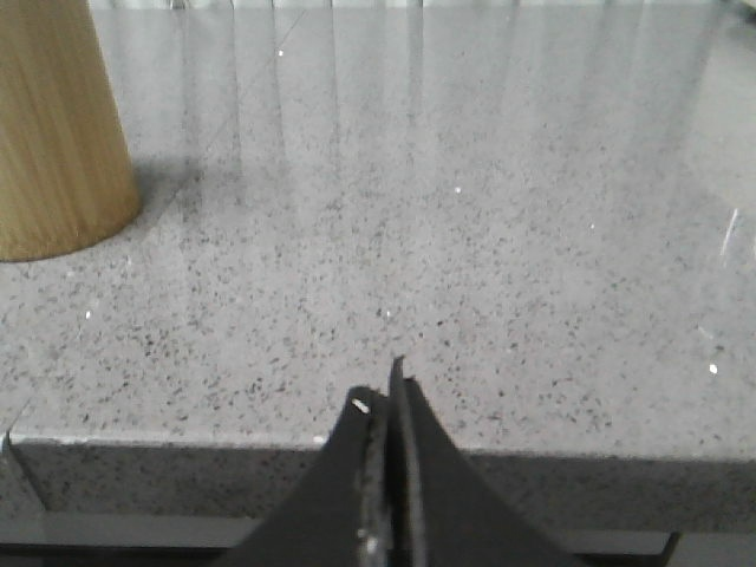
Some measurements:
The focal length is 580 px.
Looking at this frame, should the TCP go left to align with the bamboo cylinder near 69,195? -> yes
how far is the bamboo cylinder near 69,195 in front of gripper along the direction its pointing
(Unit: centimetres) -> approximately 14.7 centimetres
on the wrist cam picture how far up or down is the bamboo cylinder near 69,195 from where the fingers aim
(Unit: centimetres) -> 1.3 centimetres up
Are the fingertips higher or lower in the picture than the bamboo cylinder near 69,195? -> lower
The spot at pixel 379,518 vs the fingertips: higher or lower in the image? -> lower
